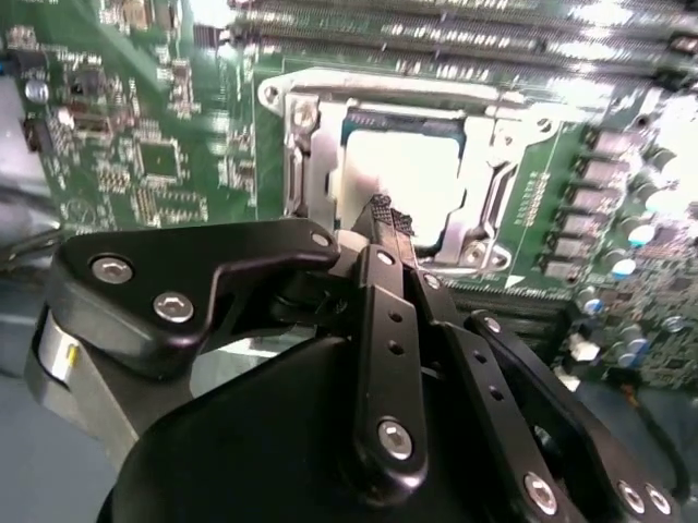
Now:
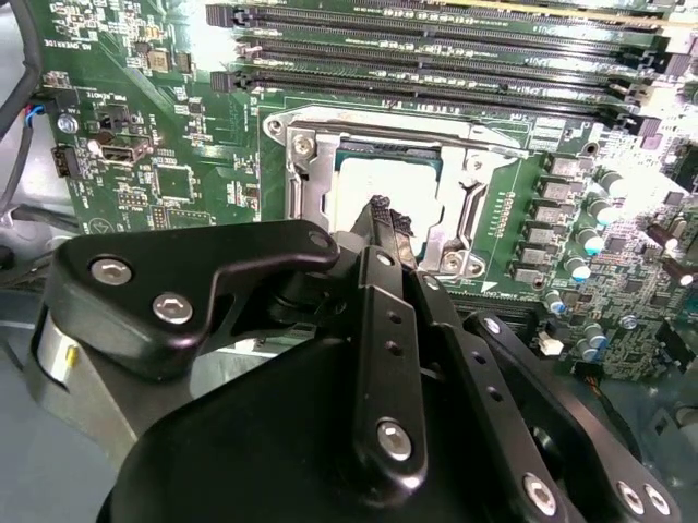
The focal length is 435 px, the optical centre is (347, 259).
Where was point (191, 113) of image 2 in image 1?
[176, 78]
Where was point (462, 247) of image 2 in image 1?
[486, 237]
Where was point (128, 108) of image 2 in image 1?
[104, 72]
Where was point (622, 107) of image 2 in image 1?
[684, 70]
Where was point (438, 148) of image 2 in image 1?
[462, 120]
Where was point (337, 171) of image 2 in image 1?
[343, 146]
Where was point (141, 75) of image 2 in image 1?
[117, 33]
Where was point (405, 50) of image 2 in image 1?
[424, 1]
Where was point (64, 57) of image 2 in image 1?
[29, 11]
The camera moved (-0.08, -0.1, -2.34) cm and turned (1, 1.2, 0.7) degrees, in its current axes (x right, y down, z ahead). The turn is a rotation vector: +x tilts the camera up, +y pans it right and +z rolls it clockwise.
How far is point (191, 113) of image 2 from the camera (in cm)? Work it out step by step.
Same point in image 1: (176, 78)
Lens distortion: small
Without the rotation = (176, 78) rotated by (-1, -1.2, -0.7) degrees = (164, 87)
Disparity in x = 164 − 191 = -27 px
Pixels from centre = 164 − 347 = -183 px
Depth = (focal length × move right − pixels from centre × move ahead) ÷ disparity = (435 × (-0.08) − (-183) × (-2.34)) ÷ (-27) = (-34.8 − 428.22) ÷ (-27) = -463.02 ÷ (-27) = 17.1 cm
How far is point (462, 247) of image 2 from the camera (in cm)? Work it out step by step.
Same point in image 1: (486, 237)
Lens distortion: small
Without the rotation = (486, 237) rotated by (-1, -1.2, -0.7) degrees = (476, 243)
Disparity in x = 476 − 462 = 14 px
Pixels from centre = 476 − 347 = 129 px
Depth = (focal length × move right − pixels from centre × move ahead) ÷ disparity = (435 × (-0.08) − 129 × (-2.34)) ÷ 14 = (-34.8 − (-301.86)) ÷ 14 = 267.06 ÷ 14 = 19.1 cm
